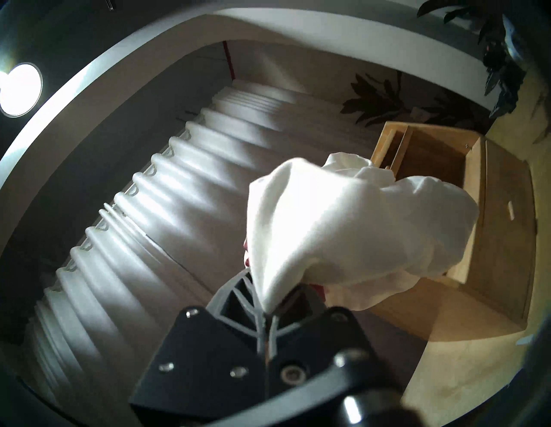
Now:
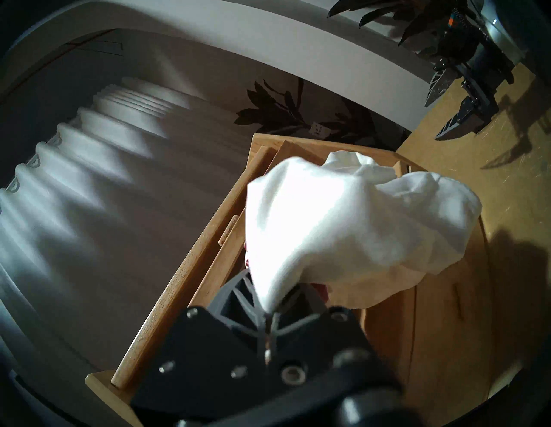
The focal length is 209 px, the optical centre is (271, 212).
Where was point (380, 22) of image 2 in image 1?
[462, 18]
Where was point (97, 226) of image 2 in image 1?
[233, 200]
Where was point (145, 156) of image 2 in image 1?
[265, 147]
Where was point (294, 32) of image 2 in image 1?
[395, 36]
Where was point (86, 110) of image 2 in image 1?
[210, 111]
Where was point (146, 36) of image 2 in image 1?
[252, 42]
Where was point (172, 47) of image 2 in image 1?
[277, 50]
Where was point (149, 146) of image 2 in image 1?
[267, 139]
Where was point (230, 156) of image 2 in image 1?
[336, 143]
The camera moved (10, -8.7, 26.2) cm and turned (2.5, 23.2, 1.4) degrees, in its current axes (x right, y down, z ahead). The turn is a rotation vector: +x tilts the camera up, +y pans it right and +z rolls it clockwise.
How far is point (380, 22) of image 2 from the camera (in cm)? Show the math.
In image 1: (462, 18)
Lens distortion: too large to triangulate
Depth: about 93.4 cm
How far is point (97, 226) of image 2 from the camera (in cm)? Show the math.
In image 1: (233, 200)
Lens distortion: too large to triangulate
Depth: about 102.4 cm
